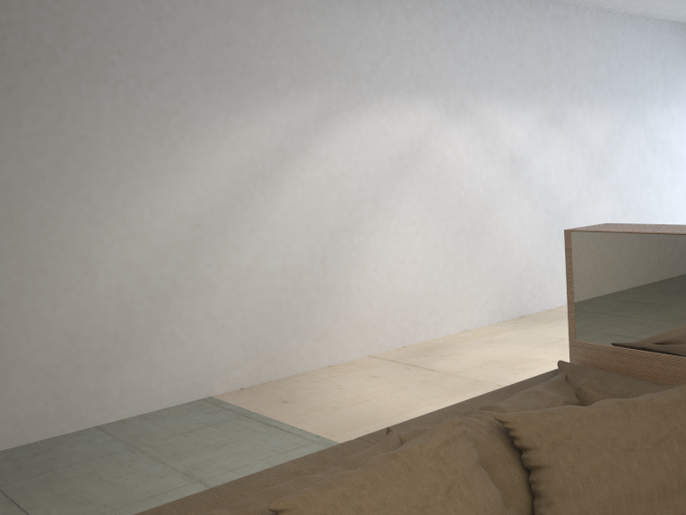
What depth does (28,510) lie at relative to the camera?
123 inches

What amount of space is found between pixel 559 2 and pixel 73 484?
5.10 m

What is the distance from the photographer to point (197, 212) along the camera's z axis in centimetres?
438

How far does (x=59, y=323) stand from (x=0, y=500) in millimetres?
949

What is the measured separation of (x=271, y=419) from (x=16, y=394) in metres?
1.19

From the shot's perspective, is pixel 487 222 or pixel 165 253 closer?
pixel 165 253

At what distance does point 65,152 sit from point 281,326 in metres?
1.59

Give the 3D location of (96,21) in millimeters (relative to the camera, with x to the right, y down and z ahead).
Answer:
(-1235, -1184, 3962)

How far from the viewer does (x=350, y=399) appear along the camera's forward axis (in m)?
4.26

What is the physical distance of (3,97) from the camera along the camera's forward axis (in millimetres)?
3721

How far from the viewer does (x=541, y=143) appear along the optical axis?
6.24m

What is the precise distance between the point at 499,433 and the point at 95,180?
2.88 meters

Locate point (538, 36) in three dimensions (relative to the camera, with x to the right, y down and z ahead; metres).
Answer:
(1.56, -1.77, 6.17)

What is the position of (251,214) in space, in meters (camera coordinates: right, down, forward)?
(-0.52, -0.25, 4.59)

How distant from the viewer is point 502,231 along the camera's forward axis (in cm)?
599

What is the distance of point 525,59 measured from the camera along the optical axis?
19.9ft

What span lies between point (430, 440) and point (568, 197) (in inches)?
210

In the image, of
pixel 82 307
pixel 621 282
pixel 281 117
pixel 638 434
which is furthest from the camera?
pixel 281 117

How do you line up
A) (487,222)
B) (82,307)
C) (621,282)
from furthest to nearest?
(487,222) → (82,307) → (621,282)

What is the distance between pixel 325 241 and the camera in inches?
194

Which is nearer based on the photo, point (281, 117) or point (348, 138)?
point (281, 117)

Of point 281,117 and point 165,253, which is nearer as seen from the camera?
point 165,253

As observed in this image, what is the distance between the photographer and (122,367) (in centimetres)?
417
